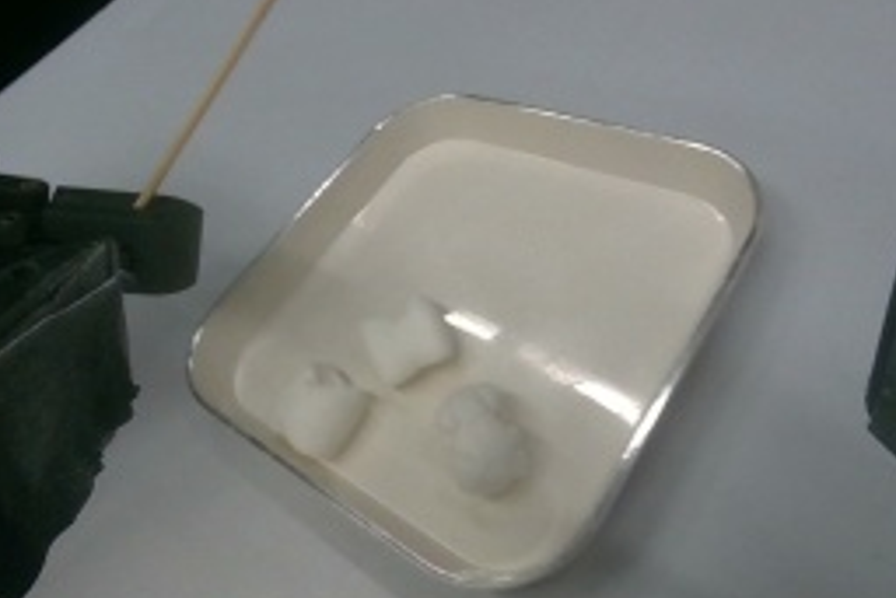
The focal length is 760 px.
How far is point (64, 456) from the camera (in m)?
0.076
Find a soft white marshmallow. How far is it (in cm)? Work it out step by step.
Location: (323, 407)
Edges: (301, 452), (342, 370)
Size in the image = sqrt((342 - 301)^2 + (452 - 370)^2) = 92 px
Physical size ≈ 2.7 cm
Depth = focal length * physical size / size in the image = 760 * 2.7 / 92 = 22.3 cm
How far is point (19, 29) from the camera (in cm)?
76.3
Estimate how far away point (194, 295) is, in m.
0.305
